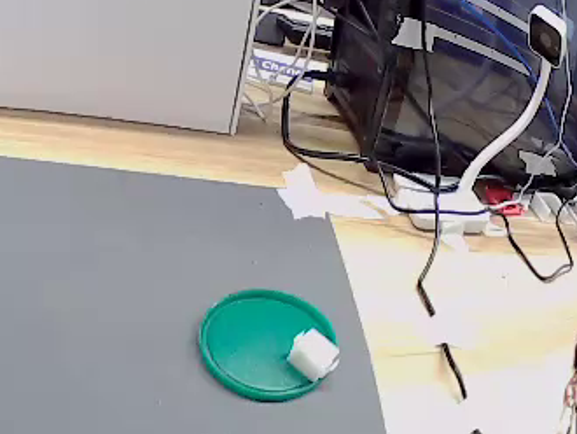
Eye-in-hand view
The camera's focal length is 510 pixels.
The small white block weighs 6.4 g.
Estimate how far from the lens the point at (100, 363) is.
Approximately 9.9in
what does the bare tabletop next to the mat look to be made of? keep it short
Light wood
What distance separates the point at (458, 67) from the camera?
Approximately 18.3in
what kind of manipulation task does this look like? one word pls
Pick-and-place
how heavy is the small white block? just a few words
6.4 g
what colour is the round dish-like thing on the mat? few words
Green
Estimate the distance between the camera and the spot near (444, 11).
Approximately 16.7in
